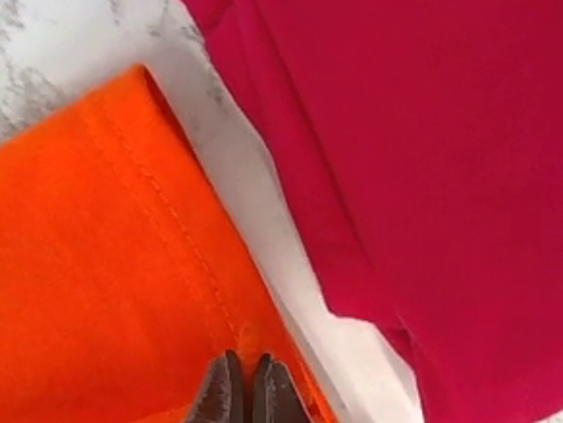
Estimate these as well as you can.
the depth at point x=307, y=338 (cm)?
20.9

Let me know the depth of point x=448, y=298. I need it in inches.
6.7

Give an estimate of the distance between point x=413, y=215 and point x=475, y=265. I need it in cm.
1.8

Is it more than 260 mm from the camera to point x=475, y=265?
no

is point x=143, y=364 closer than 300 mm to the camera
yes

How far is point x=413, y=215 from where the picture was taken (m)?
0.169

